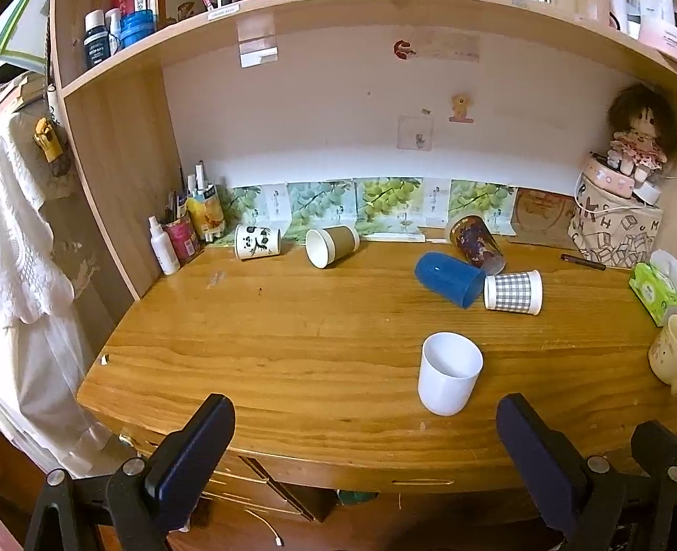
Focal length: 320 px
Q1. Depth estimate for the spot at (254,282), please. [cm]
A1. Roughly 58.8 cm

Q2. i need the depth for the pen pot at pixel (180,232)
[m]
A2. Roughly 0.644 m

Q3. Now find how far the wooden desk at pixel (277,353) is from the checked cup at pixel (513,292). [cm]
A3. Roughly 36.1 cm

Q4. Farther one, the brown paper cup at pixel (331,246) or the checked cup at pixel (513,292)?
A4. The brown paper cup

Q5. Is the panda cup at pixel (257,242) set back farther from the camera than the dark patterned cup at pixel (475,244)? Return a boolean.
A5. True

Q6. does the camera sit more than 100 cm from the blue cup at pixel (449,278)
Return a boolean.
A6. False

